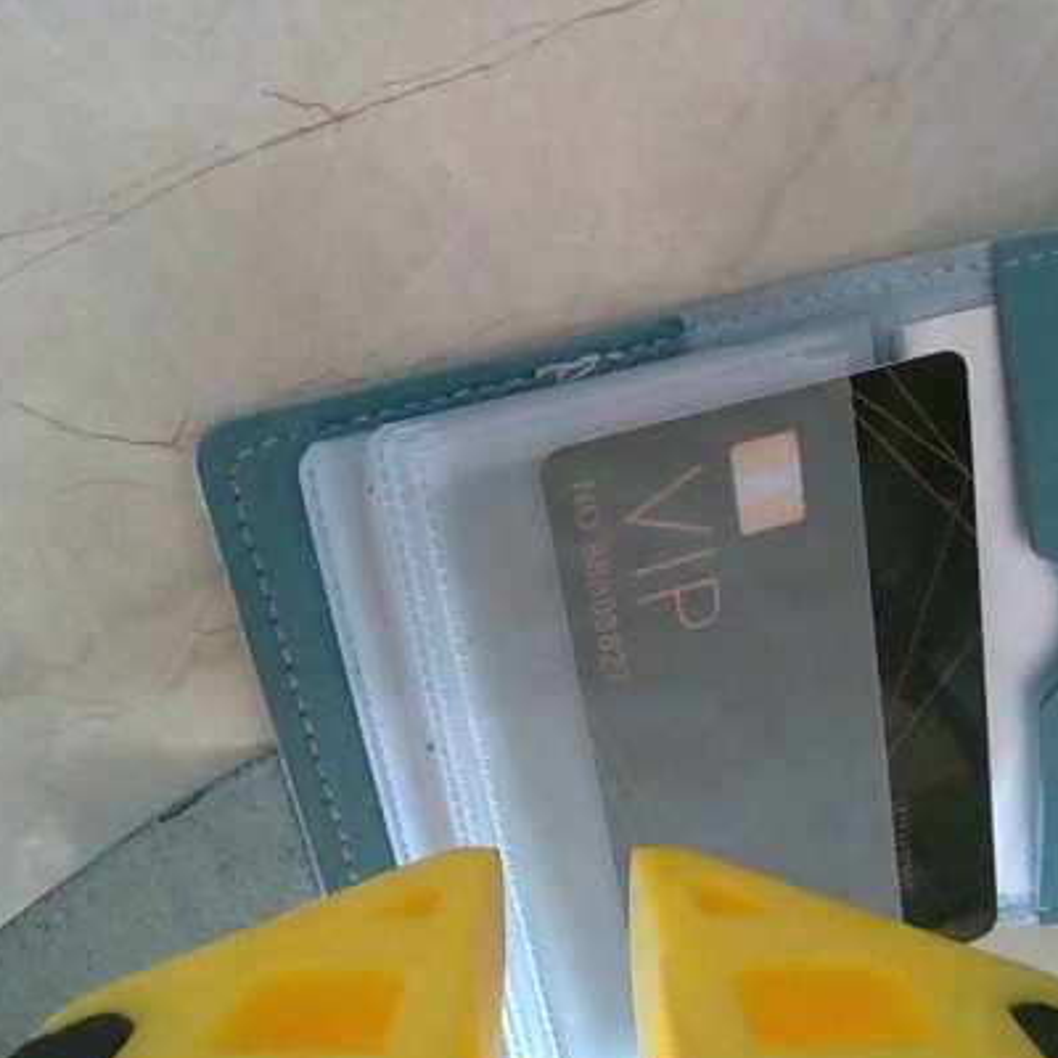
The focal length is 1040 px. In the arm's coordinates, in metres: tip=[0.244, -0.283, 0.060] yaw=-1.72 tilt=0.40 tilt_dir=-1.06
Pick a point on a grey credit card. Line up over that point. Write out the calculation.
Grey credit card: at (712, 538)
Where the gripper would land: (478, 752)
Error right in the image ~ 0.027 m
Error up in the image ~ 0.025 m
Image right, in the arm's axes = (cos(yaw), sin(yaw)) = (cos(-1.72), sin(-1.72)) = (-0.149, -0.989)
Image up, in the arm's axes = (-sin(yaw), cos(yaw)) = (0.989, -0.149)
Move = error right * image right + error up * image up = 0.027 * (-0.149, -0.989) + 0.025 * (0.989, -0.149) = (0.021, -0.030) m
Goal = tip + move = (0.244, -0.283) + (0.021, -0.030) = (0.265, -0.313) m
Length of the move = sqrt(0.021**2 + (-0.030)**2) = 0.037 m
Lined up already (within 0.02 m)? 0.037 >= 0.02, so no
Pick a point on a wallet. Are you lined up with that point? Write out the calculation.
Wallet: at (929, 585)
Where the gripper would land: (478, 752)
Error right in the image ~ 0.057 m
Error up in the image ~ 0.017 m
Image right, in the arm's axes = (cos(yaw), sin(yaw)) = (cos(-1.72), sin(-1.72)) = (-0.149, -0.989)
Image up, in the arm's axes = (-sin(yaw), cos(yaw)) = (0.989, -0.149)
Move = error right * image right + error up * image up = 0.057 * (-0.149, -0.989) + 0.017 * (0.989, -0.149) = (0.008, -0.059) m
Goal = tip + move = (0.244, -0.283) + (0.008, -0.059) = (0.252, -0.342) m
Length of the move = sqrt(0.008**2 + (-0.059)**2) = 0.060 m
Lined up (within 0.02 m)? 0.060 >= 0.02, so no
